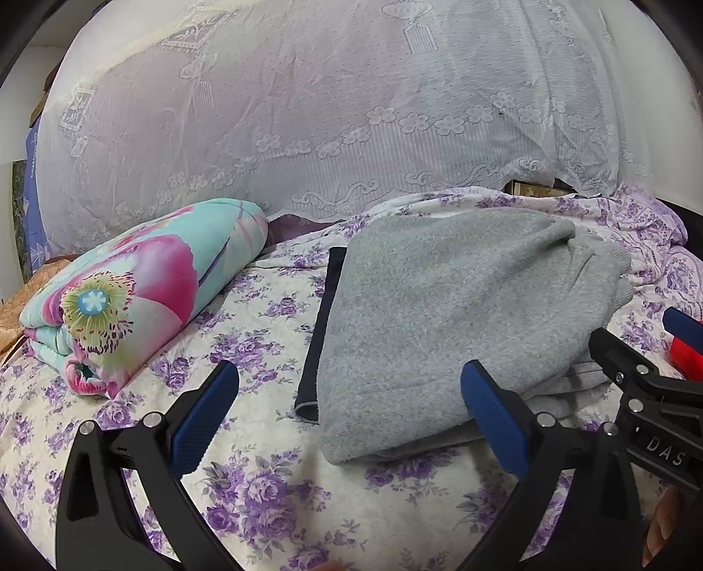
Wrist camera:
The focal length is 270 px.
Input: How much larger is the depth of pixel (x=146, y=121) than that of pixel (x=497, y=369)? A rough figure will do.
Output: Approximately 29 centimeters
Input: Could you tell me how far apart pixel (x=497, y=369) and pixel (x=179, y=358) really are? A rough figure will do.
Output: Approximately 29 centimeters
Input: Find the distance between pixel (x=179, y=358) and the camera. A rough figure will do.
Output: Approximately 24 centimeters
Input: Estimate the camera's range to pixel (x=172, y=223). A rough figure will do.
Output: Approximately 35 centimeters
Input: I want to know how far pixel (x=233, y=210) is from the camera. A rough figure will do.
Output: Approximately 44 centimeters
